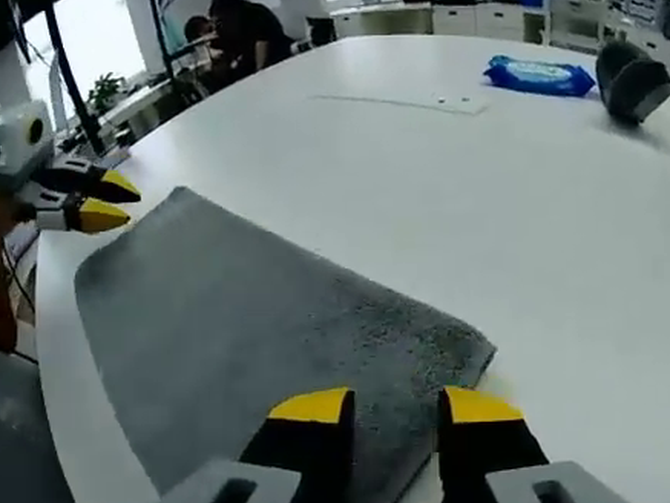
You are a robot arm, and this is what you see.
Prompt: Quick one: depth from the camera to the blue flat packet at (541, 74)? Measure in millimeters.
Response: 369

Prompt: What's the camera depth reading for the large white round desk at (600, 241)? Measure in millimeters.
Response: 173

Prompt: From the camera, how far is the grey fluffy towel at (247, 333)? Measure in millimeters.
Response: 186

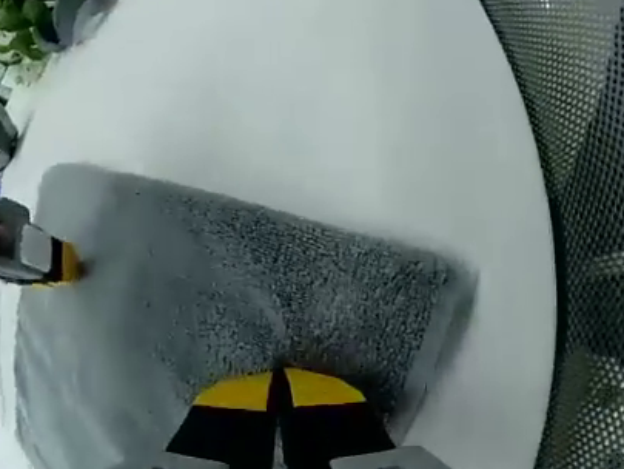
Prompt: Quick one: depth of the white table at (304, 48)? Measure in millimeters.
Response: 155

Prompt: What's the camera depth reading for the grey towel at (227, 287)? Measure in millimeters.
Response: 131

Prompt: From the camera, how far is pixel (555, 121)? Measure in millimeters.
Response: 100

